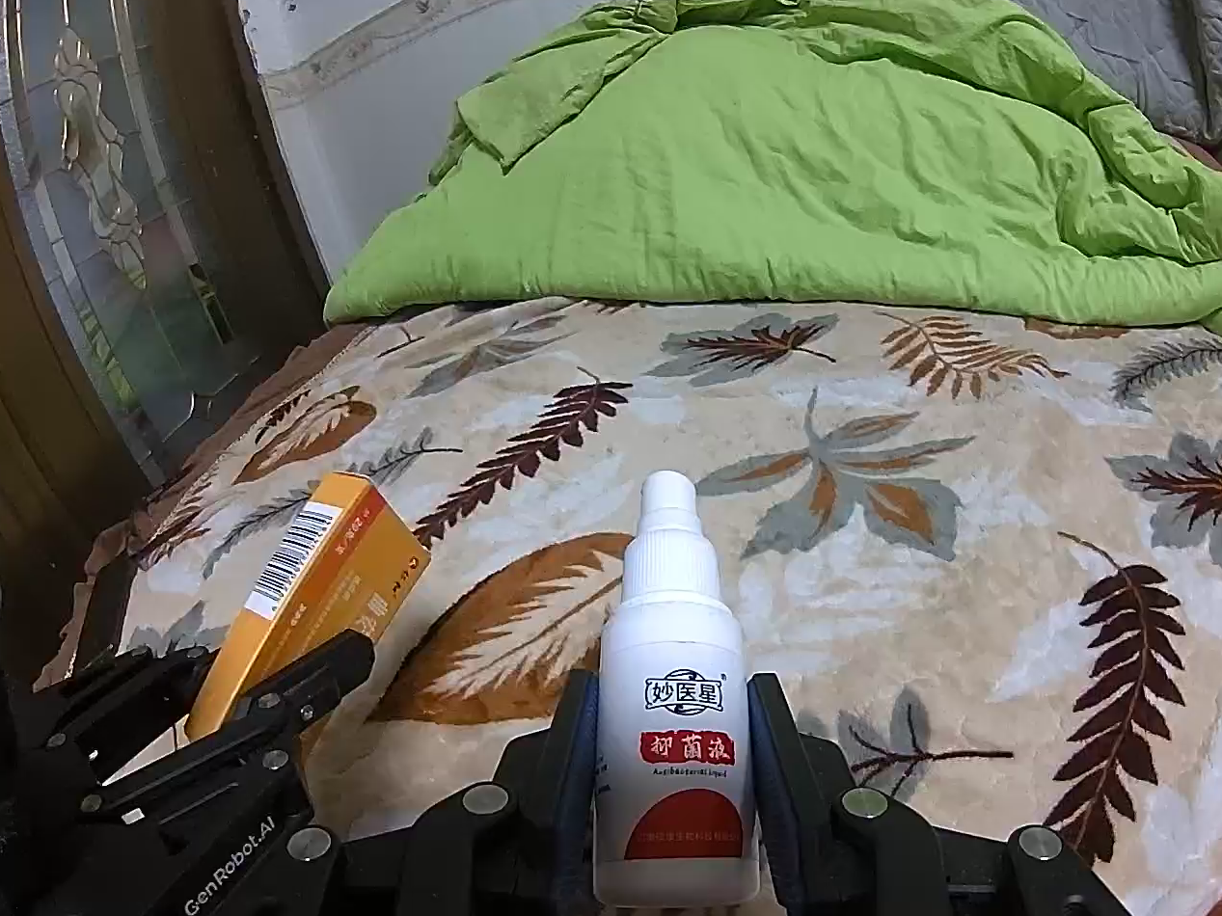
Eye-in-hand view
1. What gripper opening do I need for the small white bottle at <675, 840>? In cm, please. Don't use digits.
Three centimetres
2. Which sits further from the lens, the orange carton at <348, 561> or the small white bottle at <675, 840>?
The orange carton
3. Find the real distance, not the image one, between the small white bottle at <675, 840> and the orange carton at <348, 561>. In cm, please. Don't use digits.
Thirteen centimetres
